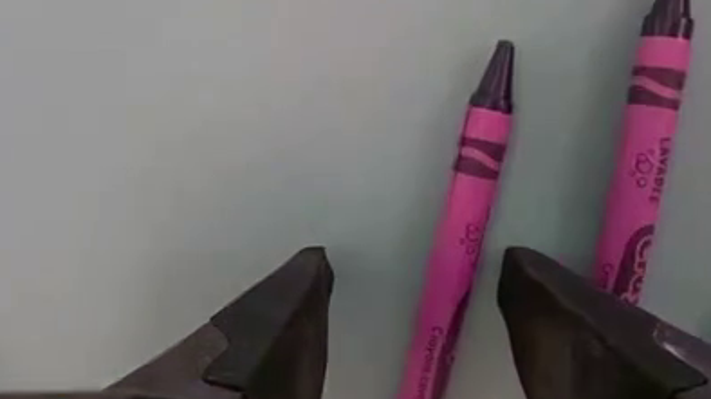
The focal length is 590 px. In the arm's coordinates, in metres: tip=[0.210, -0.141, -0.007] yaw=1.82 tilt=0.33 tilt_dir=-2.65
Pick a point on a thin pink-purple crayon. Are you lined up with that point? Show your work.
Thin pink-purple crayon: at (452, 251)
Spot straight below the gripper: (417, 279)
Offset right in the image ≈ 0.006 m
Offset up in the image ≈ 0.007 m
Image right, in the arm's axes = (cos(yaw), sin(yaw)) = (cos(1.82), sin(1.82)) = (-0.247, 0.969)
Image up, in the arm's axes = (-sin(yaw), cos(yaw)) = (-0.969, -0.247)
Move = offset right × image right + offset up × image up = 0.006 × (-0.247, 0.969) + 0.007 × (-0.969, -0.247) = (-0.008, 0.004) m
New position = tip + move = (0.210, -0.141) + (-0.008, 0.004) = (0.202, -0.137) m
Distance to move = √((-0.008)² + 0.004²) = 0.009 m
Lined up (within 0.02 m)? 0.009 < 0.02, so yes
